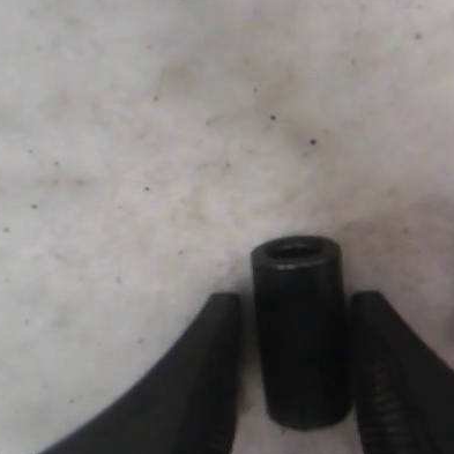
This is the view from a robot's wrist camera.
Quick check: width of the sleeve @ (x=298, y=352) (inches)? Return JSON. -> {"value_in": 0.7}
